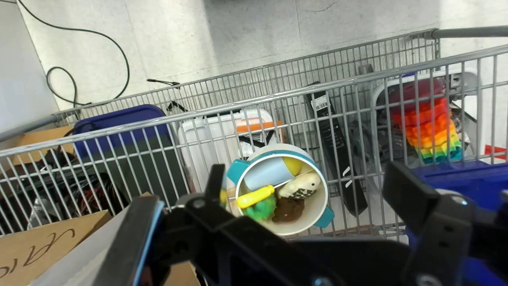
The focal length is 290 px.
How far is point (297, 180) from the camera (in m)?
0.406
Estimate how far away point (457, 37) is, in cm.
80.5
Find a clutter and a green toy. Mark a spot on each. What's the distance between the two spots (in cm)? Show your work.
Clutter: at (290, 207), depth: about 42.5 cm
Green toy: at (258, 211), depth: about 41.8 cm
Gap in the image plane: about 4.7 cm
Depth gap = 42.5 - 41.8 = 0.7 cm
Straight-line distance = sqrt(gap in the image plane^2 + depth gap^2) = sqrt(4.7^2 + 0.7^2) = 4.8 cm
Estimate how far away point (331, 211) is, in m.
0.407
